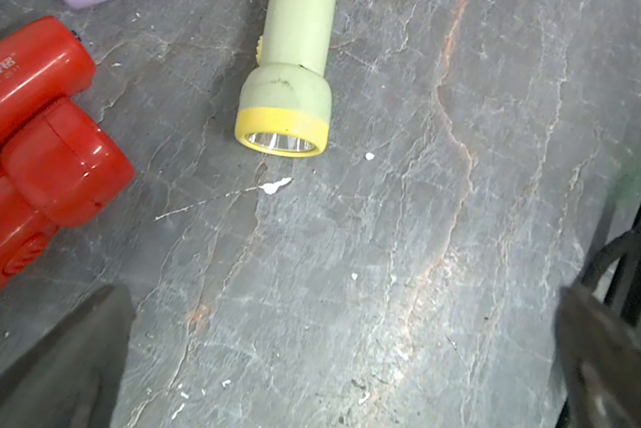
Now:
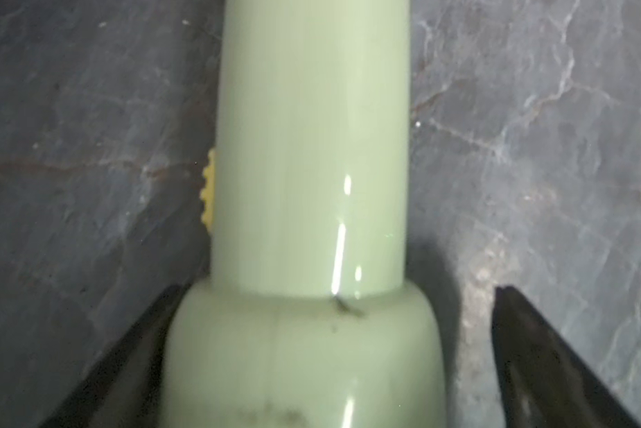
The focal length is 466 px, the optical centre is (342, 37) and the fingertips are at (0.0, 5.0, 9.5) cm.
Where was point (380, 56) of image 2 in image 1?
[326, 8]
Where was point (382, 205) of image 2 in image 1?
[323, 51]
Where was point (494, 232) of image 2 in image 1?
[368, 97]
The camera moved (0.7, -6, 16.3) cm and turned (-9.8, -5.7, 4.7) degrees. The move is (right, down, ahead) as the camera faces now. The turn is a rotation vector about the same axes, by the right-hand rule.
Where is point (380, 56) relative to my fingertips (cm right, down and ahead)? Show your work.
In image 1: (326, 8)
Lens distortion: small
Without the rotation = (326, 8) rotated by (9.8, 5.7, -4.7) degrees = (367, -74)
Disparity in y = -74 - 56 = -130 px
Pixels from centre = -74 - 37 = -111 px
Depth = (focal length × move down - pixels from centre × move ahead) / disparity = (466 × (-6) - (-111) × 16.3) / (-130) = (-2796 - (-1809.3)) / (-130) = -986.7 / (-130) = 7.6 cm
Right of the camera = (x - centre x) × depth / focal length = (380 - 342) × 7.6 / 466 = 0.6 cm
Down from the camera = (y - centre y) × depth / focal length = (56 - 37) × 7.6 / 466 = 0.3 cm
From the fingertips = (right, down, depth) - fingertips = (0.6, 0.3, 7.6) - (0.0, 5.0, 9.5) = (0.6, -4.7, -1.9) cm
Would the fingertips close on that exact spot? no
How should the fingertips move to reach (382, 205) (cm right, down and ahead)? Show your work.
In image 1: (323, 51)
Lens distortion: small
Without the rotation = (323, 51) rotated by (9.8, 5.7, -4.7) degrees = (367, -30)
Disparity in y = -30 - 205 = -235 px
Pixels from centre = -30 - 37 = -67 px
Depth = (focal length × move down - pixels from centre × move ahead) / disparity = (466 × (-6) - (-67) × 16.3) / (-235) = (-2796 - (-1092.1)) / (-235) = -1703.9 / (-235) = 7.3 cm
Right of the camera ≈ 0.6 cm
Down from the camera ≈ 2.4 cm
From the fingertips = (right, down, depth) - fingertips = (0.6, 2.4, 7.3) - (0.0, 5.0, 9.5) = (0.6, -2.6, -2.2) cm
Would the fingertips close on that exact spot? no
